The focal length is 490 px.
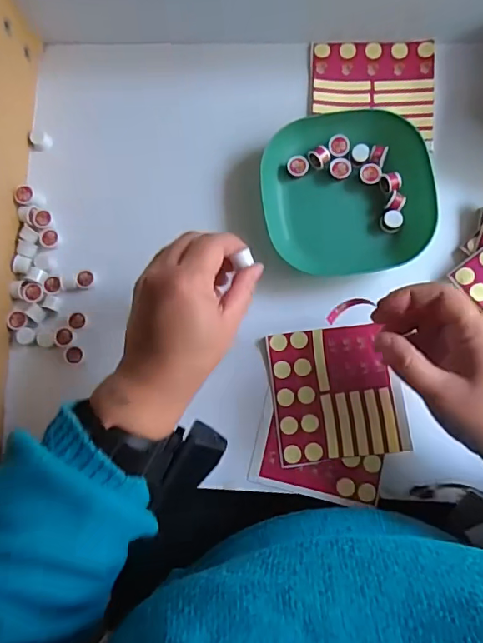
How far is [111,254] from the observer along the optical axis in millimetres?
427

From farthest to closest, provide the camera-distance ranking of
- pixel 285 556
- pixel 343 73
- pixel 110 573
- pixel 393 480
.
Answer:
1. pixel 343 73
2. pixel 393 480
3. pixel 110 573
4. pixel 285 556

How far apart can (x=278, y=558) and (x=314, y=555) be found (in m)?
0.020

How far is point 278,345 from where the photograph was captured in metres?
0.403

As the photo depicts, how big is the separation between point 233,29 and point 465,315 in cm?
34.0

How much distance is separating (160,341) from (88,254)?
0.550 feet

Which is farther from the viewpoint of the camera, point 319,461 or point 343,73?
point 343,73

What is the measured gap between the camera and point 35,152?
444mm

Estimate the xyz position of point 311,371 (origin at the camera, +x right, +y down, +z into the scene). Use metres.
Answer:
(0.058, 0.041, 0.399)

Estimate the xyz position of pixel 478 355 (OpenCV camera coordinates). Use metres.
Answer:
(0.143, 0.020, 0.292)

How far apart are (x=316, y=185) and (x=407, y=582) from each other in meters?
0.308

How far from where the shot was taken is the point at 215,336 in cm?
30.7

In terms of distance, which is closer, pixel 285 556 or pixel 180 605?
pixel 180 605

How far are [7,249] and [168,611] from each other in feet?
1.029

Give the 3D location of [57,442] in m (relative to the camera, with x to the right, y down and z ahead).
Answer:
(-0.111, 0.073, 0.295)

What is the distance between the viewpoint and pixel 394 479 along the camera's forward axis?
38.5cm

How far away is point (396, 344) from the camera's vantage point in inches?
12.10

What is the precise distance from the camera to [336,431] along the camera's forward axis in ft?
1.281

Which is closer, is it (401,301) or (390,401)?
(401,301)

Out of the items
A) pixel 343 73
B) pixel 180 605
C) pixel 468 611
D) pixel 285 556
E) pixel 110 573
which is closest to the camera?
pixel 468 611

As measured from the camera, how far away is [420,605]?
0.727ft

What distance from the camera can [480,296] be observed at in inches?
15.27

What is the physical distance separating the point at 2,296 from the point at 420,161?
1.187 ft
